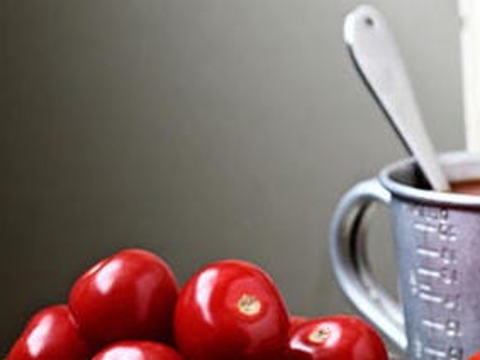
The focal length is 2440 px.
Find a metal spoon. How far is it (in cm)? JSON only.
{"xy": [390, 87], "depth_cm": 85.1}
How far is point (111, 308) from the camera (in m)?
0.798
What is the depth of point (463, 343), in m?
0.834
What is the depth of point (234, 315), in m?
0.778
